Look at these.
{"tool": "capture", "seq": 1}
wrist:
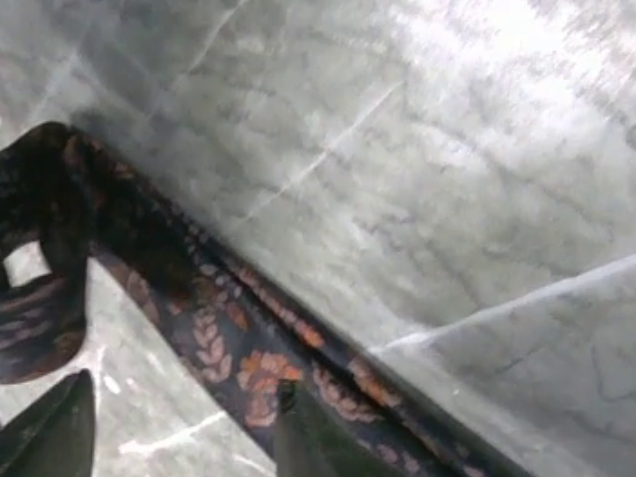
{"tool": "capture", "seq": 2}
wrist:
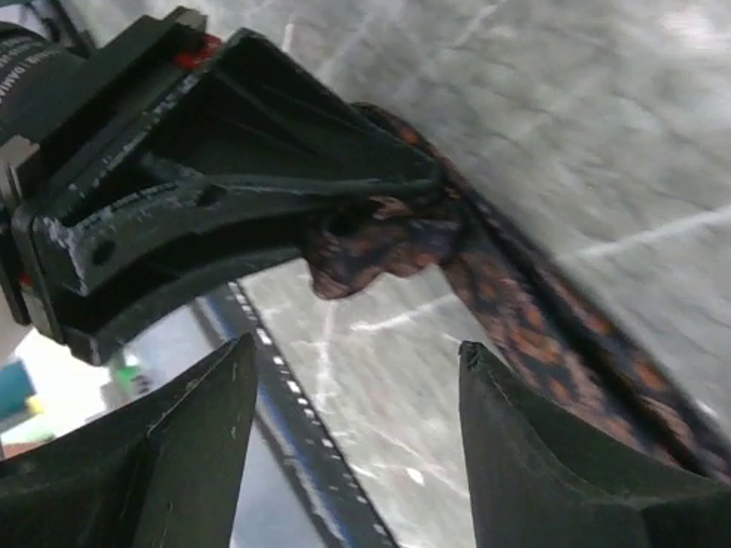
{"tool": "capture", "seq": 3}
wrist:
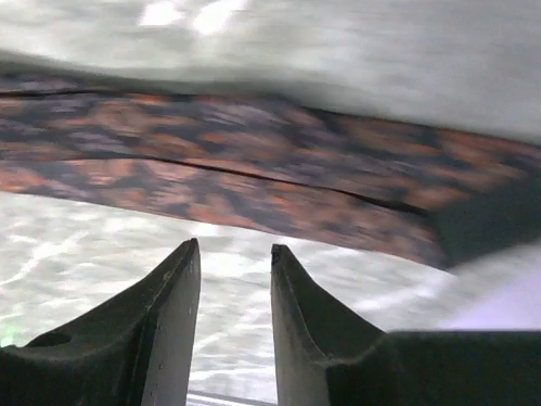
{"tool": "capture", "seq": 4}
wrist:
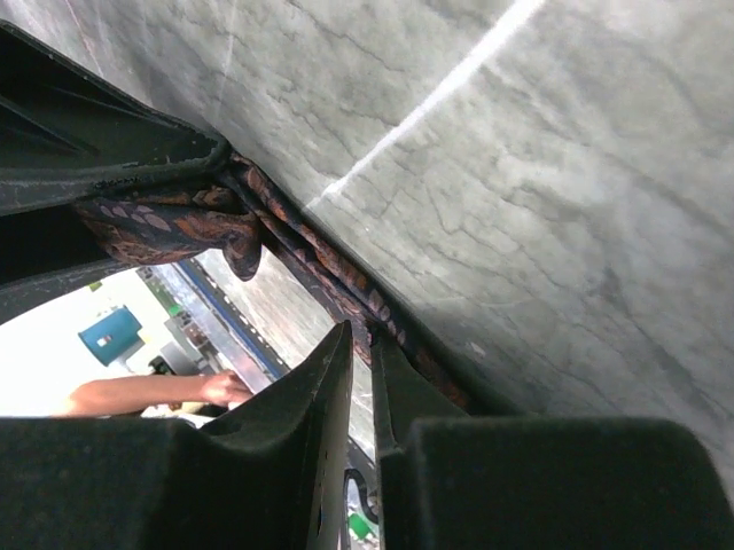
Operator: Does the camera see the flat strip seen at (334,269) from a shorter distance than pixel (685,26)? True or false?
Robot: False
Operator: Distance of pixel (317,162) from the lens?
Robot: 4.7 inches
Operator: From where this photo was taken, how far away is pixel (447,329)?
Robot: 4.7 inches
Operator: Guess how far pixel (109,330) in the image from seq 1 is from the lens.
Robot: 10.0 inches
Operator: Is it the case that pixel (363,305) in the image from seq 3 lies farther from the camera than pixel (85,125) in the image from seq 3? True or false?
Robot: True
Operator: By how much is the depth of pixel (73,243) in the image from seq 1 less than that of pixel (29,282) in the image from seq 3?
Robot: 3.0 inches
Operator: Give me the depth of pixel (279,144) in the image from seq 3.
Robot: 6.9 inches
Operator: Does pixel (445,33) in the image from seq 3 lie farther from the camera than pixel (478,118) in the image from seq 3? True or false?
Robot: False
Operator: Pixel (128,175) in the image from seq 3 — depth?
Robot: 7.4 inches
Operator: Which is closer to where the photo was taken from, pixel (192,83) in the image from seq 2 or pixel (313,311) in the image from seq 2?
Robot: Pixel (192,83) in the image from seq 2
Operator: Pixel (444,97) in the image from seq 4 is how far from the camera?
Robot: 2.8 inches
